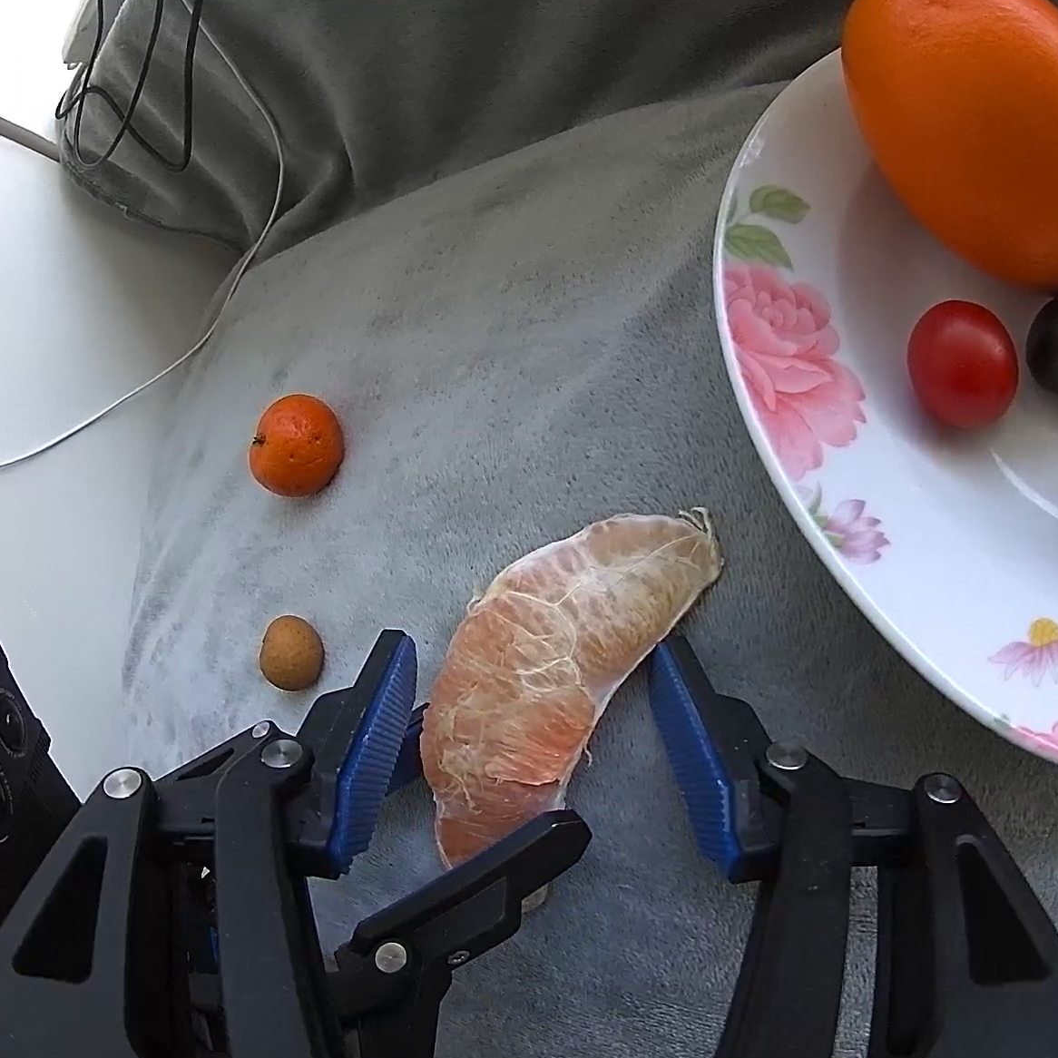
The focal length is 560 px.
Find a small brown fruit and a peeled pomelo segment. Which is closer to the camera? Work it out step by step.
Small brown fruit: pixel (293, 654), depth ≈ 18.2 cm
Peeled pomelo segment: pixel (555, 634), depth ≈ 11.7 cm
Compare the depths: 11.7 < 18.2
Closer to the camera: peeled pomelo segment
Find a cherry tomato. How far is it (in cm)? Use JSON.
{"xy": [958, 351], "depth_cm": 7.6}
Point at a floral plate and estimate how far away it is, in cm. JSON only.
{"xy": [988, 552], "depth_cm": 7.3}
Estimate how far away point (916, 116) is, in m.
0.063
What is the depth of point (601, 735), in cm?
12.3
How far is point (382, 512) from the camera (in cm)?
18.8
